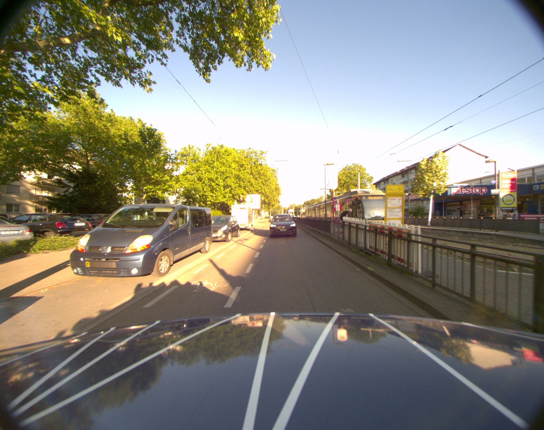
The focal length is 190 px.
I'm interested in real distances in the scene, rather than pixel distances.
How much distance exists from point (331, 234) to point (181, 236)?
298 inches

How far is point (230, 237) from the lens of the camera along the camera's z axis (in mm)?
11536

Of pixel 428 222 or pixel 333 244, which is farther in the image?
pixel 428 222

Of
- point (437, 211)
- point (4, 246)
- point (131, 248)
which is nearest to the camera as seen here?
point (131, 248)

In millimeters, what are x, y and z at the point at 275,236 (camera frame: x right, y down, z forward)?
(164, 1515, 14849)

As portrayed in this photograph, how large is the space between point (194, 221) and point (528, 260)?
1184cm

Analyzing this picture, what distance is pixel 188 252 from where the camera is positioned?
20.8 ft

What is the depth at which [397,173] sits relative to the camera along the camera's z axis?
62723mm

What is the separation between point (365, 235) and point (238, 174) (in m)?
28.0

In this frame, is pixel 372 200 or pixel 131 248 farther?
pixel 372 200

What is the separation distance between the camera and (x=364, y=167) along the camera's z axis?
5726cm

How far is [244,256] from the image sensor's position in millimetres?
7941

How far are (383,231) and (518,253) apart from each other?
286 inches

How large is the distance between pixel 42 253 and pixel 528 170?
177 feet

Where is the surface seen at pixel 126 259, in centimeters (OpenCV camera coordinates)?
(-344, 99, 447)

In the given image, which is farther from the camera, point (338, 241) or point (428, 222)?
point (428, 222)

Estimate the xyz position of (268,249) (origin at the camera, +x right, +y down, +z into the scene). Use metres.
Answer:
(-0.22, 1.61, 9.66)

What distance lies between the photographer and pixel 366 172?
5473 centimetres

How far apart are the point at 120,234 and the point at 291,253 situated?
6.00m

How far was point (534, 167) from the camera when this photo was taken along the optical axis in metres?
28.9

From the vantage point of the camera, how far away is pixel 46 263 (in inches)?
245

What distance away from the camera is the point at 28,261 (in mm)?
6383

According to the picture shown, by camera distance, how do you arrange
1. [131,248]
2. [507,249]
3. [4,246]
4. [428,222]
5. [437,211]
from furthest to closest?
[437,211] → [428,222] → [507,249] → [4,246] → [131,248]
